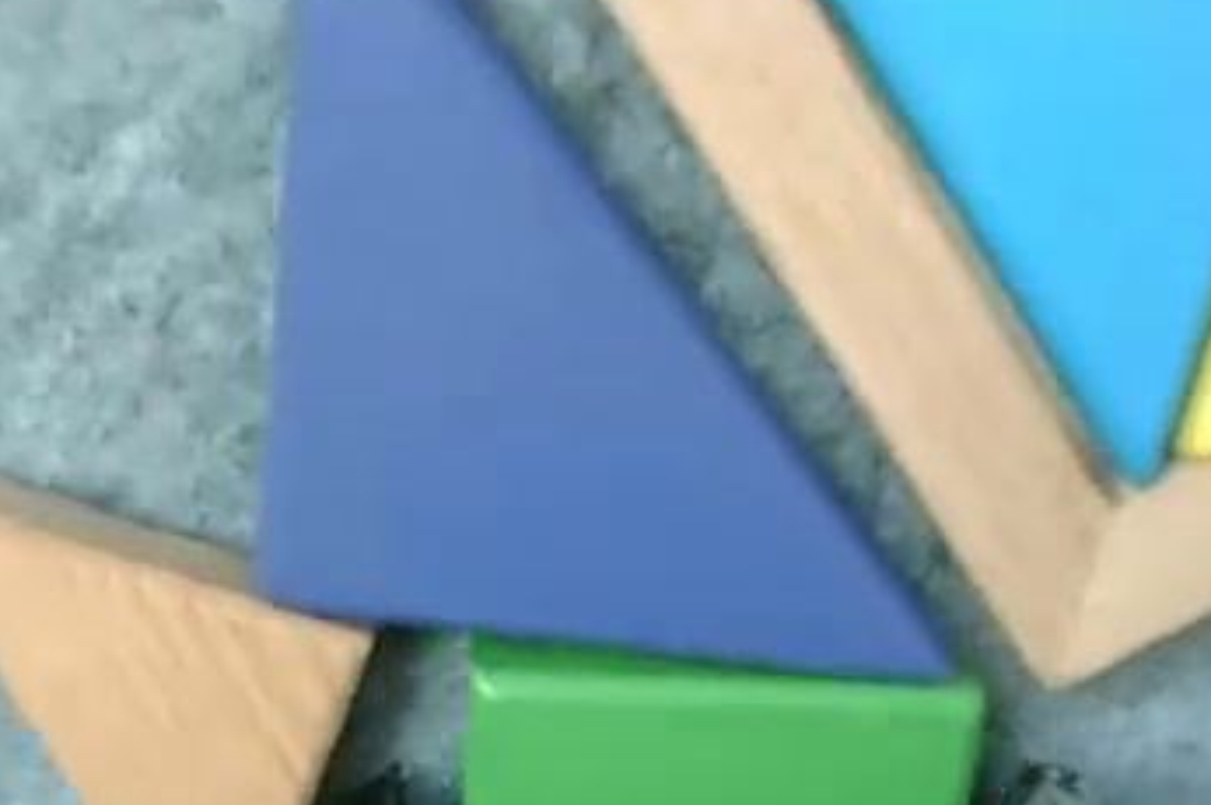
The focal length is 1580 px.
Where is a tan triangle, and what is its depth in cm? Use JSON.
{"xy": [183, 701], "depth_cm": 11.1}
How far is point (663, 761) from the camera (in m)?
0.109
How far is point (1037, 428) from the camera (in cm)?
10.0
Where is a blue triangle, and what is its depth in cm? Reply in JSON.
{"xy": [523, 449], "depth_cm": 10.2}
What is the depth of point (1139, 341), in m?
0.097
